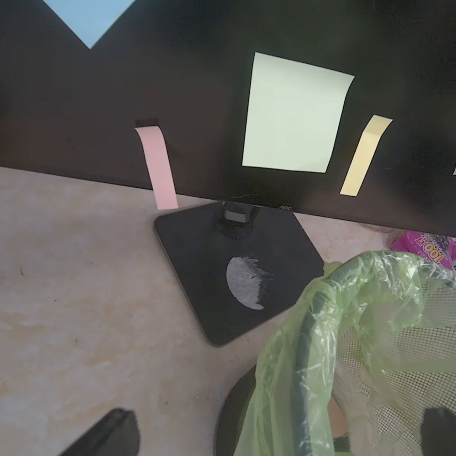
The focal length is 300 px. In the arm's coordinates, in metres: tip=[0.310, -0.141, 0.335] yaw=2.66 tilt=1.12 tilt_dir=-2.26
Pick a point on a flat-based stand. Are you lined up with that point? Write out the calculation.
Flat-based stand: at (193, 258)
Going straight down, the gripper lands at: (154, 450)
Gap right in the picture ≈ 0.008 m
Gap up in the picture ≈ 0.220 m
Picture right, in the arm's axes = (cos(yaw), sin(yaw)) = (cos(2.66), sin(2.66)) = (-0.886, 0.463)
Picture up, in the arm's axes = (-sin(yaw), cos(yaw)) = (-0.463, -0.886)
Move = gap right * picture right + gap up * picture up = 0.008 * (-0.886, 0.463) + 0.220 * (-0.463, -0.886) = (-0.109, -0.191) m
Goal = tip + move = (0.310, -0.141) + (-0.109, -0.191) = (0.201, -0.332) m
Distance to move = sqrt((-0.109)^2 + (-0.191)^2) = 0.220 m
Lined up (within 0.02 m)? 0.220 >= 0.02, so no
